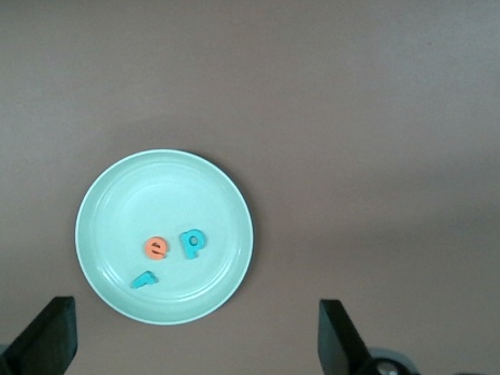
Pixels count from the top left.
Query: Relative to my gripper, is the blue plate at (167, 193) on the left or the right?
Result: left
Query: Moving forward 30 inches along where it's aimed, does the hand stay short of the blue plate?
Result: no
